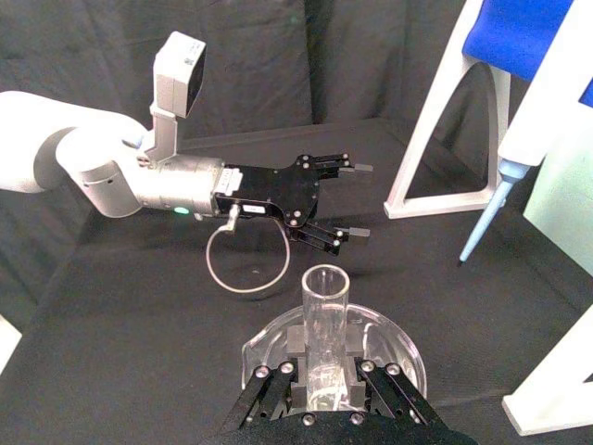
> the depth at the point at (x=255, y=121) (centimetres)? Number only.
75.8
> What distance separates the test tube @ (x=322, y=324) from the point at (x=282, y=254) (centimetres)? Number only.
31.1
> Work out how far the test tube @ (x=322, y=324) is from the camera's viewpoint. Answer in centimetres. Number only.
13.7
